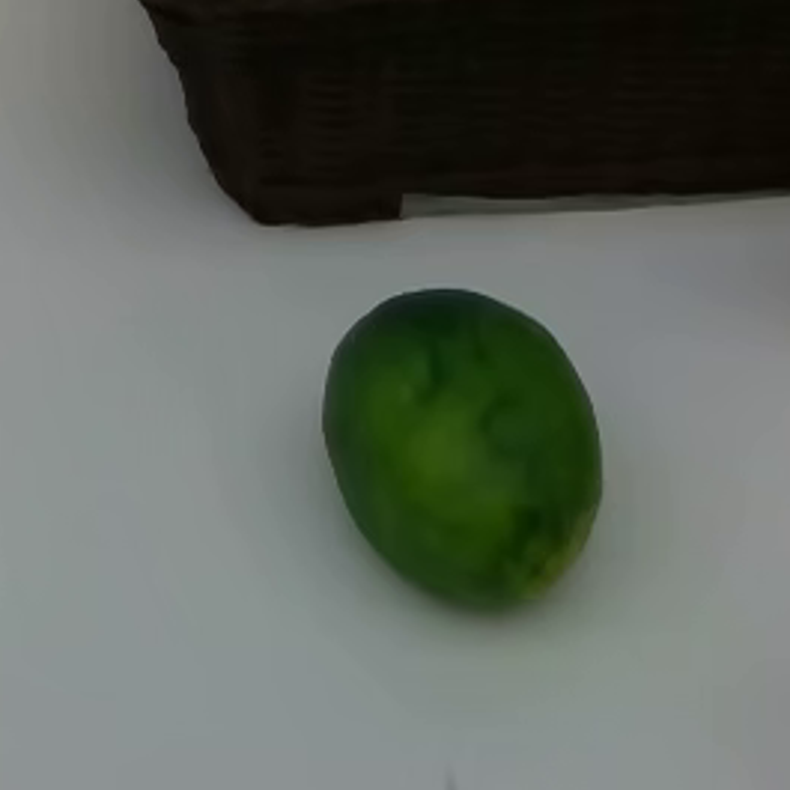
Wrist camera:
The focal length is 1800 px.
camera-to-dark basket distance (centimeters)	47.4
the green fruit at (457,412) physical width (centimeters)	6.3
